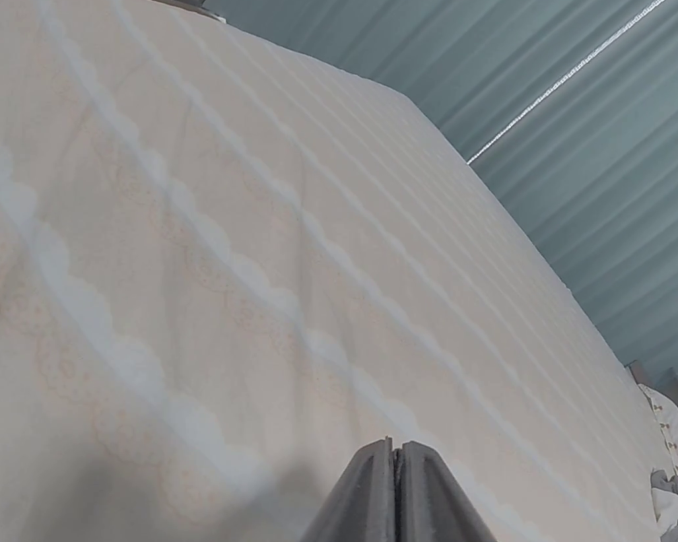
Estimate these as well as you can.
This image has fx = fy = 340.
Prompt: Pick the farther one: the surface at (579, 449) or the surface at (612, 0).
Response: surface at (612, 0)

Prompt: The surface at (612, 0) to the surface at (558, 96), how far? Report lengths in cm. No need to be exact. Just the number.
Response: 45

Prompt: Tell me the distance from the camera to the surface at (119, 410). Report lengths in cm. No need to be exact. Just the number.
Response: 10

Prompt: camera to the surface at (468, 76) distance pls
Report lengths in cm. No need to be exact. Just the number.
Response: 115

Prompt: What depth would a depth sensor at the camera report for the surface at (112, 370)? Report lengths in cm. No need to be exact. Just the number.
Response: 11

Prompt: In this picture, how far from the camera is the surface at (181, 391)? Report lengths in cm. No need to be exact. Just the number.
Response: 12

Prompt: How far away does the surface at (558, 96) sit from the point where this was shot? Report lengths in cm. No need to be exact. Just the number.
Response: 102

